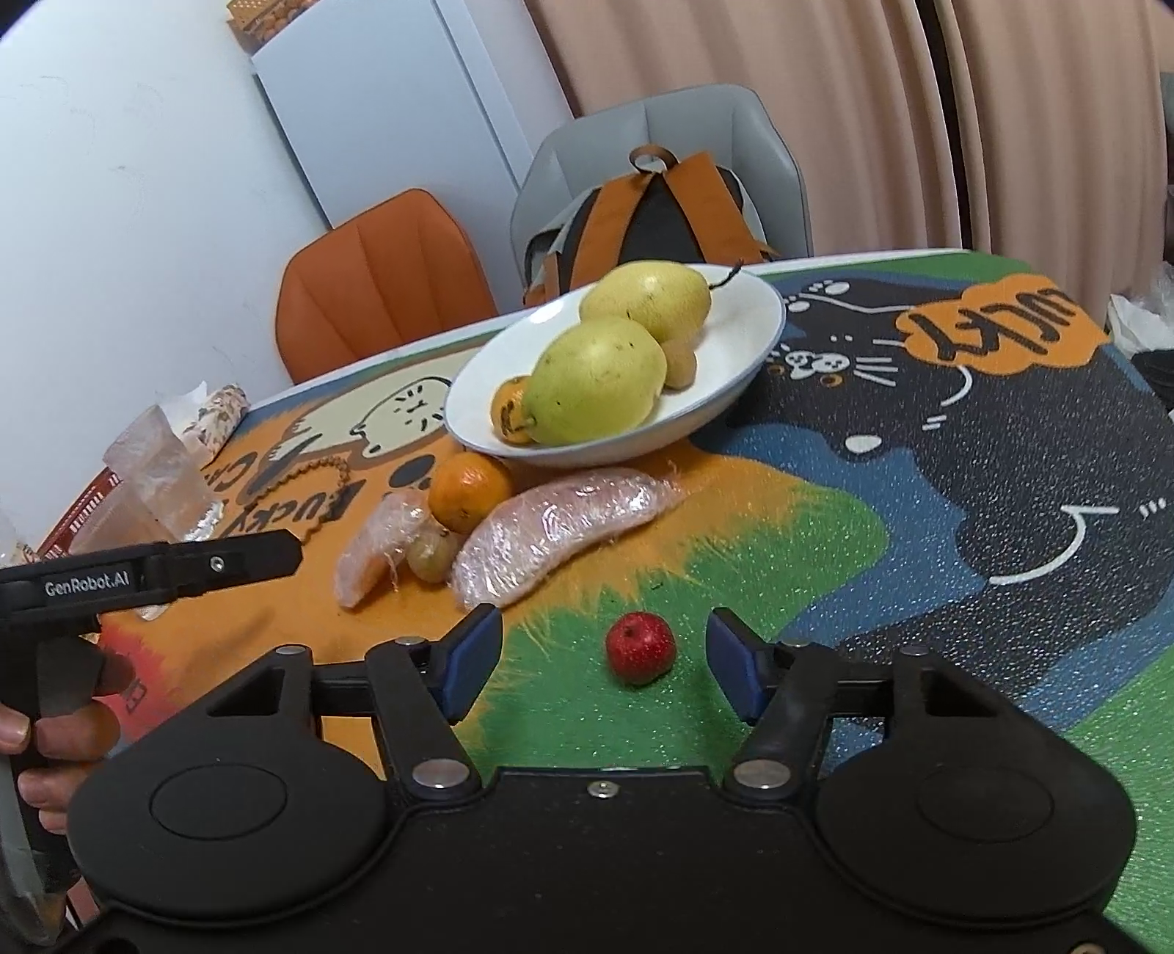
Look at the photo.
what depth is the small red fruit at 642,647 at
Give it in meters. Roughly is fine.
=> I'd say 0.18 m.
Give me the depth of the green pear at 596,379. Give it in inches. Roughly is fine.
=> The green pear at 596,379 sits about 10 in away.
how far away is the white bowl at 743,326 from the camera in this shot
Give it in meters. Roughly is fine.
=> Its depth is about 0.30 m.
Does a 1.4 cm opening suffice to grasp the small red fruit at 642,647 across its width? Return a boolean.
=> false
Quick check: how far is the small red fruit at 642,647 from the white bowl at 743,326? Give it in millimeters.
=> Best guess: 204 mm.
